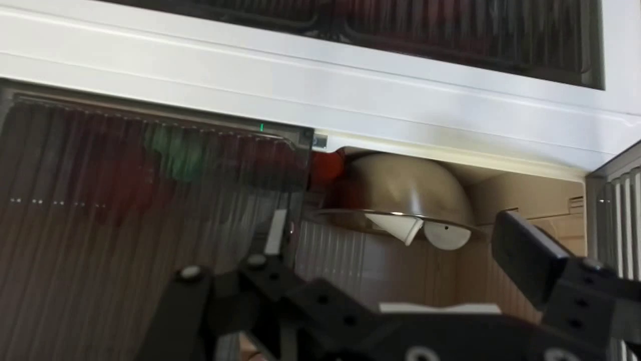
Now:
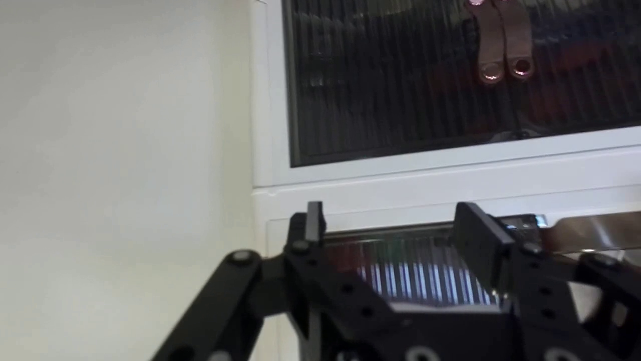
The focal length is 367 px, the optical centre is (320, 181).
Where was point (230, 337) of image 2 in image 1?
on the gripper
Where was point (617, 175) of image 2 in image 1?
[414, 110]
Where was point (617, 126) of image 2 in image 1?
[433, 57]
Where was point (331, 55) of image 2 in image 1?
out of view
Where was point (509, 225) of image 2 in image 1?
[276, 136]
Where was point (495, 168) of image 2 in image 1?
[282, 62]
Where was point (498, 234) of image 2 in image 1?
on the gripper
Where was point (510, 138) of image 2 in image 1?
[313, 34]
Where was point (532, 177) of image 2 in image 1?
[322, 85]
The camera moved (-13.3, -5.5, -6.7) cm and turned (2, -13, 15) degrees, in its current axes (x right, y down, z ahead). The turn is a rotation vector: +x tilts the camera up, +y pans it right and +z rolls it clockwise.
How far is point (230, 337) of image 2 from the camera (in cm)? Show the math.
Match in image 1: it moves with the camera, so can't triangulate
Depth ≈ 8.7 cm
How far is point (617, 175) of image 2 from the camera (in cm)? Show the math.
Match in image 1: (414, 110)
Lens distortion: small
Corrected for the turn = (414, 110) rotated by (-2, 13, -15) degrees = (485, 83)
Parallax in x = 485 - 617 = -132 px
Pixels from centre = 485 - 320 = 165 px
Depth = (focal length × move right - pixels from centre × move ahead) / parallax = (367 × (-13.3) - 165 × (-6.7)) / (-132) = (-4881.1 - (-1105.5)) / (-132) = -3775.6 / (-132) = 28.6 cm
